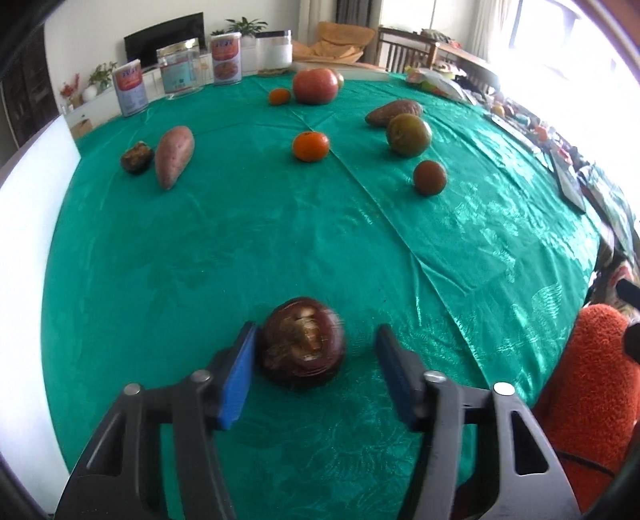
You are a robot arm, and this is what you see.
I'm about to grab the brown oval fruit at (x=301, y=353). How wide is it (cm)? Answer in a sentence.
It's about 3.9 cm across.
hey which is further back, the sweet potato at (x=174, y=150) or the brown oval fruit at (x=301, y=353)
Answer in a sentence.
It's the sweet potato.
In this picture, how far from the camera is the tangerine at (x=310, y=147) (cm)? Answer in a sentence.
It's roughly 20.2 cm from the lens.
